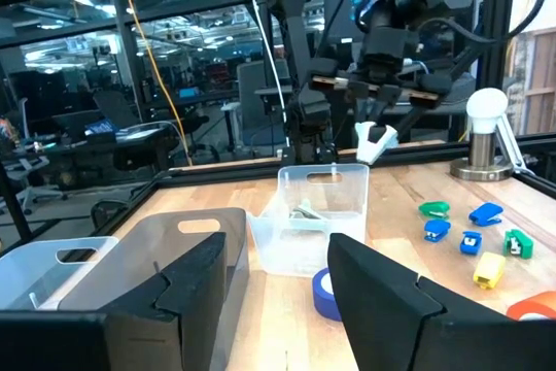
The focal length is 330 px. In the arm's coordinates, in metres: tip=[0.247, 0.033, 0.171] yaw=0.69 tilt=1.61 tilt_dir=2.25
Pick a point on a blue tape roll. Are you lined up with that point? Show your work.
Blue tape roll: pixel (321, 284)
Spot straight below the gripper: below the image
Error right in the image ≈ 0.052 m
Error up in the image ≈ 0.219 m
Image right, in the arm's axes = (cos(yaw), sin(yaw)) = (cos(0.69), sin(0.69)) = (0.771, 0.637)
Image up, in the arm's axes = (-sin(yaw), cos(yaw)) = (-0.637, 0.771)
Move = error right × image right + error up × image up = 0.052 × (0.771, 0.637) + 0.219 × (-0.637, 0.771) = (-0.099, 0.202) m
Goal = tip + move = (0.247, 0.033) + (-0.099, 0.202) = (0.148, 0.235) m
Length of the move = √((-0.099)² + 0.202²) = 0.225 m
Lined up (within 0.02 m)? 0.225 ≥ 0.02, so no
